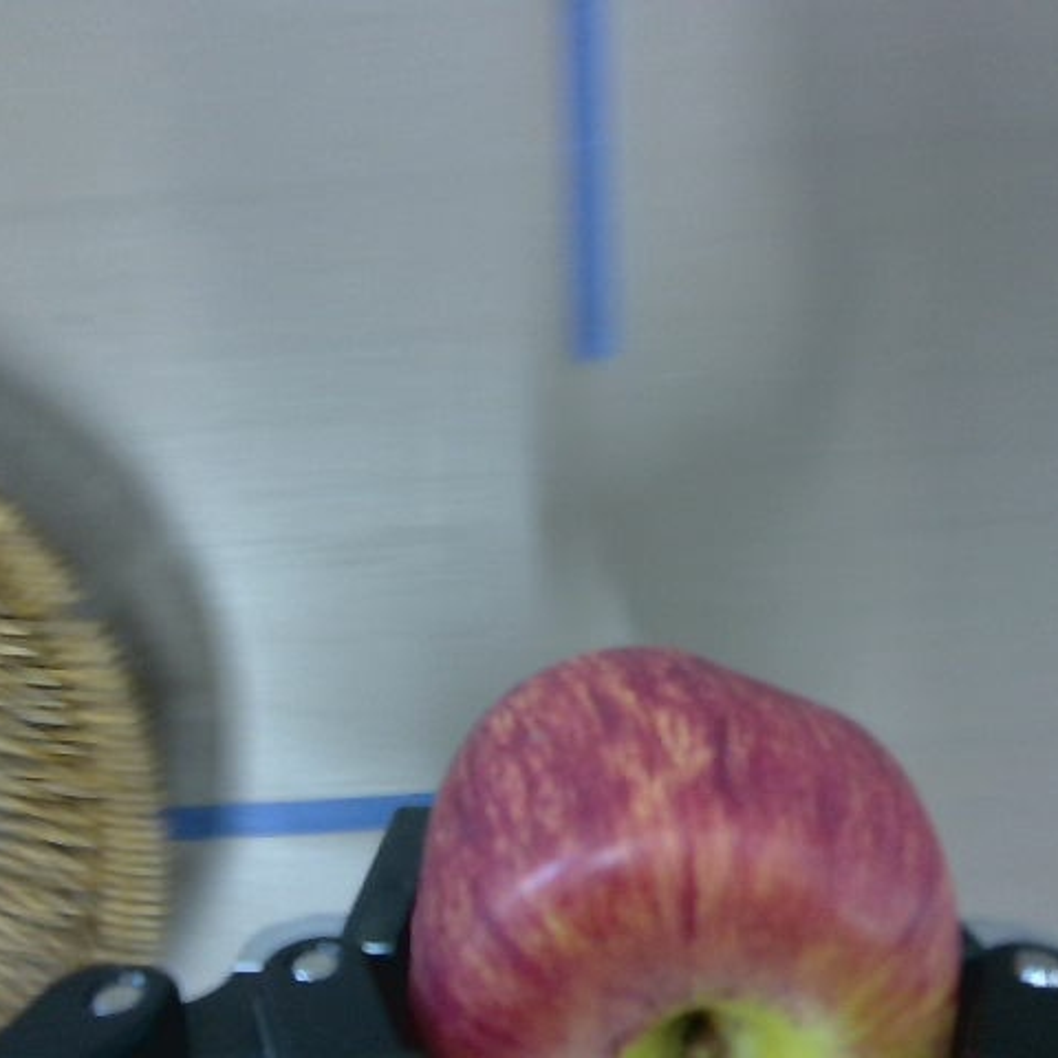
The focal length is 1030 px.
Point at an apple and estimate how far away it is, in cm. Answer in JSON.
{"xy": [684, 865], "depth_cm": 10.3}
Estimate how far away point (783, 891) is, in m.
0.104
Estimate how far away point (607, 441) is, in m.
0.274
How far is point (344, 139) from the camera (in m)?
0.262
